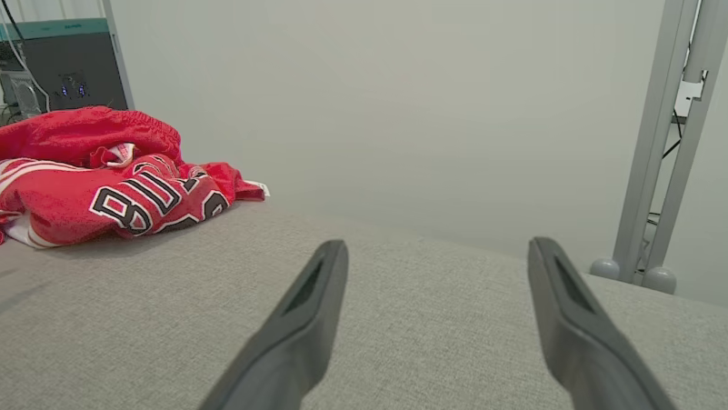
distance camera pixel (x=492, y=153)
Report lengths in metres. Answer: 0.605 m
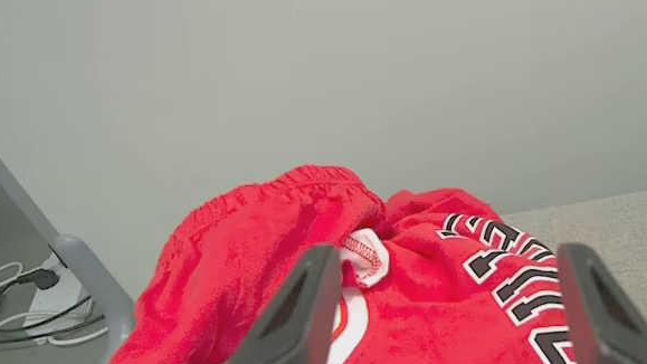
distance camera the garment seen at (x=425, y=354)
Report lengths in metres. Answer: 0.214 m
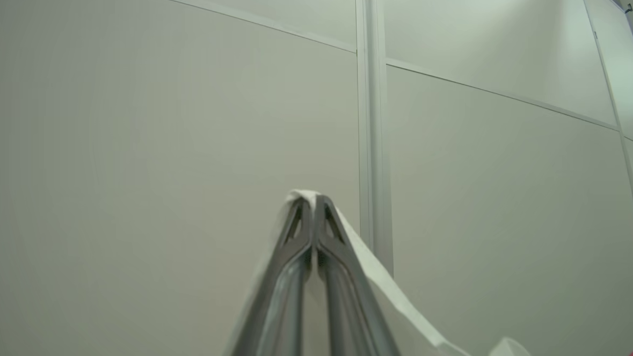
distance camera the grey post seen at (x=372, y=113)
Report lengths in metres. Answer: 0.493 m
